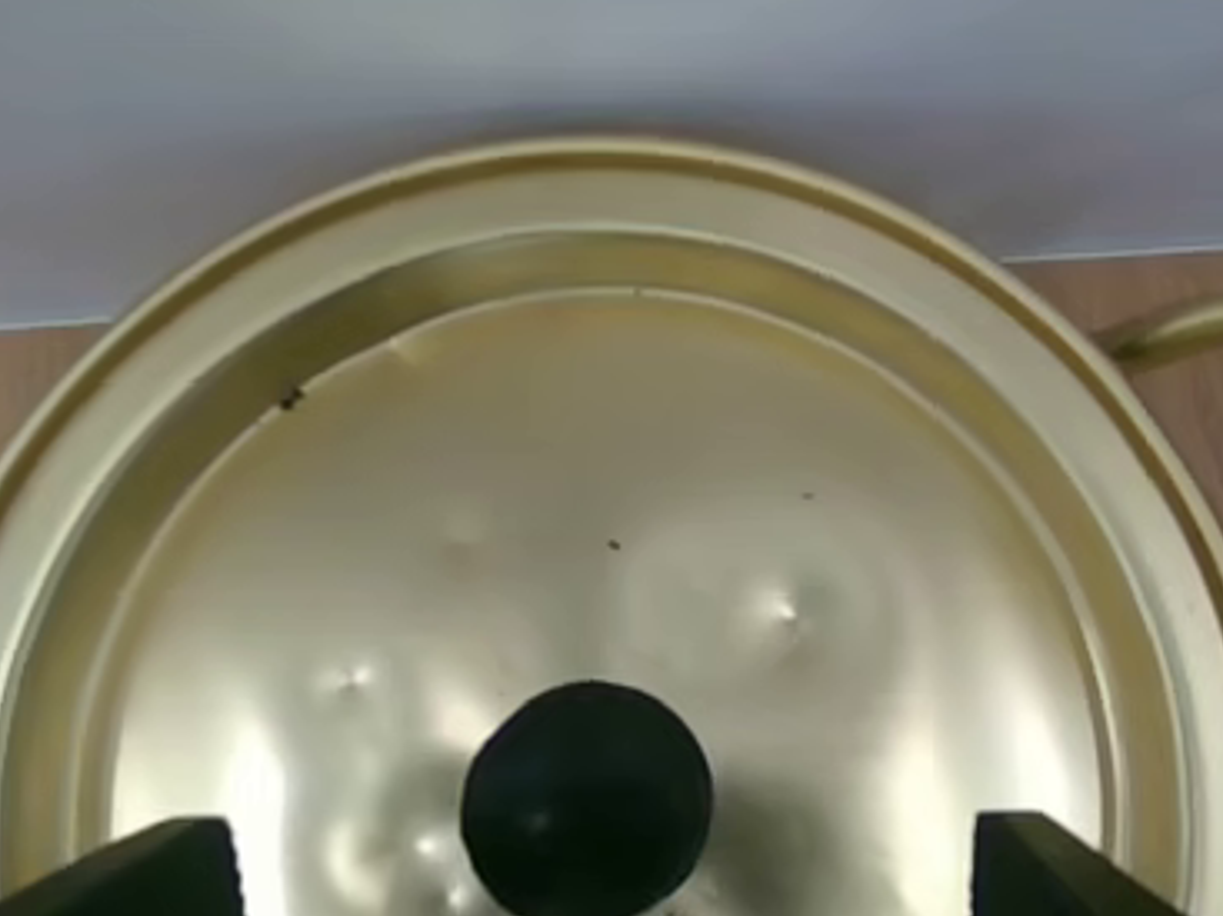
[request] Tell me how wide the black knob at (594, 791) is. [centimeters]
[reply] 3.1
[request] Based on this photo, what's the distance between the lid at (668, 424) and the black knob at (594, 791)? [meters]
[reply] 0.048
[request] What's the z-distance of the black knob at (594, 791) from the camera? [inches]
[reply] 5.9
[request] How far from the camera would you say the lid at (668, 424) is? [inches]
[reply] 6.7
